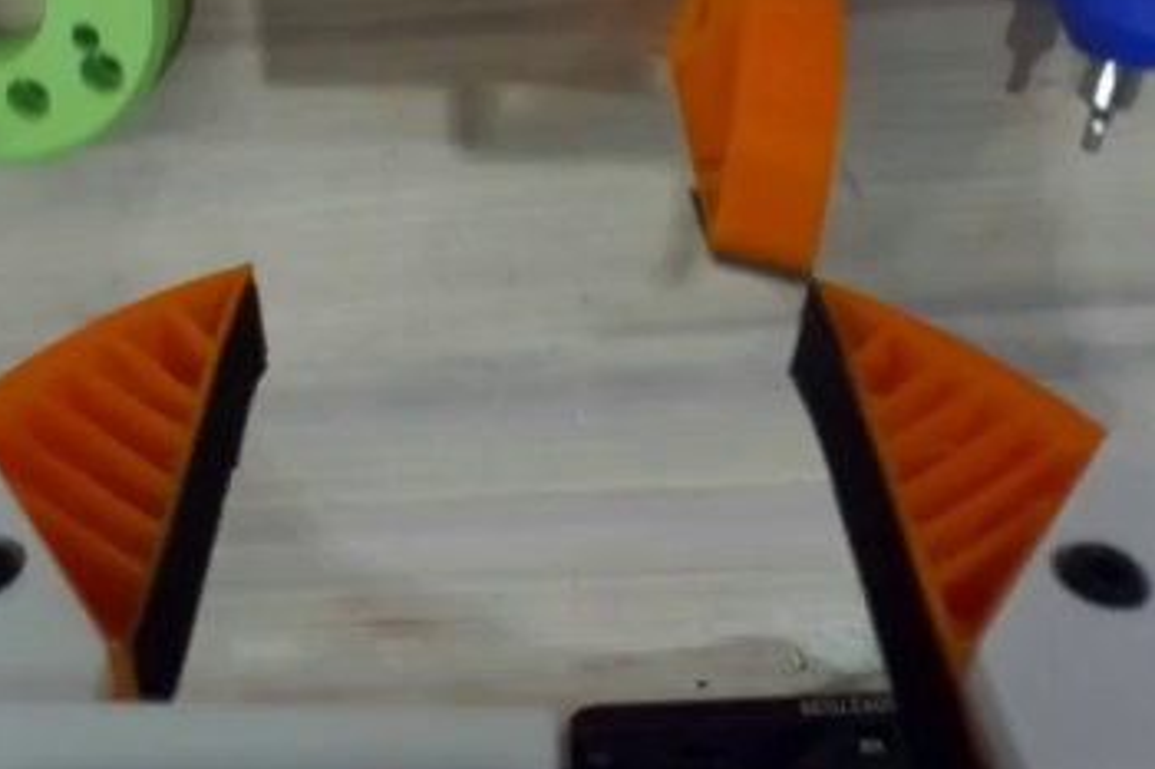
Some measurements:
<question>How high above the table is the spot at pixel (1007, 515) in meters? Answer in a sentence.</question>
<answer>Relative to the table, the height of the spot at pixel (1007, 515) is 0.205 m.</answer>
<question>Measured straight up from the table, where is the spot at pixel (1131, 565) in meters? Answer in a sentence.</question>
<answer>Relative to the table, the height of the spot at pixel (1131, 565) is 0.213 m.</answer>
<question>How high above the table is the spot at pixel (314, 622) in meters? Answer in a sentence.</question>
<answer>Relative to the table, the height of the spot at pixel (314, 622) is 0.000 m.</answer>
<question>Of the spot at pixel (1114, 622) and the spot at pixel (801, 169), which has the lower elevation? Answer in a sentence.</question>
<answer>The one that's lower is the spot at pixel (801, 169).</answer>
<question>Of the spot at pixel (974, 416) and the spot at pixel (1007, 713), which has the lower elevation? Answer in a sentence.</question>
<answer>Of the spot at pixel (974, 416) and the spot at pixel (1007, 713), the spot at pixel (974, 416) is lower.</answer>
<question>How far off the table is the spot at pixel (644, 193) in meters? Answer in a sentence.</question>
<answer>The spot at pixel (644, 193) is 0.000 m above the table.</answer>
